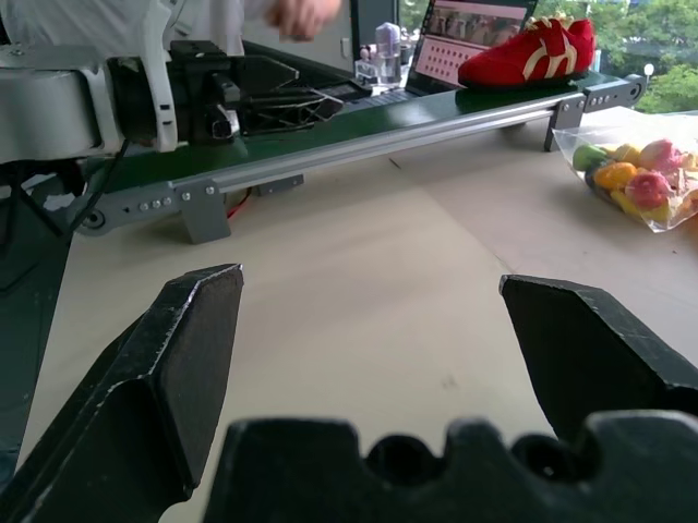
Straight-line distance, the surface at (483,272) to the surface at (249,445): 35.8 cm.
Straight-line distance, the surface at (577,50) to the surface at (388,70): 62.4 cm.
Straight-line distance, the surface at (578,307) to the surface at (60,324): 41.0 cm.
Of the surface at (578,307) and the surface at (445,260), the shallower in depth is the surface at (578,307).
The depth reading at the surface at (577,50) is 51.9 cm.
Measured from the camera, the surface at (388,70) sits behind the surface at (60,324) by 71.1 cm.
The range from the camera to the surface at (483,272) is 37.9 cm.
